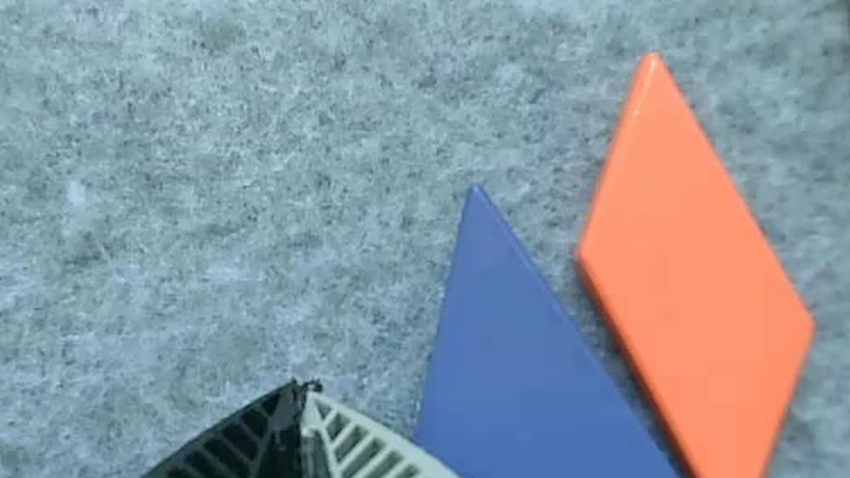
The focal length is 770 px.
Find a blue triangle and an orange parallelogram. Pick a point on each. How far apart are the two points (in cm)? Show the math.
Blue triangle: pixel (526, 414), depth: about 11.8 cm
Orange parallelogram: pixel (711, 320), depth: about 11.4 cm
Offset across the image: about 3.0 cm
Depth offset = 11.8 - 11.4 = 0.4 cm
Straight-line distance = sqrt(offset across the image^2 + depth offset^2) = sqrt(3.0^2 + 0.4^2) = 3.0 cm
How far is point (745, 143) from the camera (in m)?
0.123
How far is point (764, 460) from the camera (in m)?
0.112
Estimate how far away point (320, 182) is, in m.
0.133
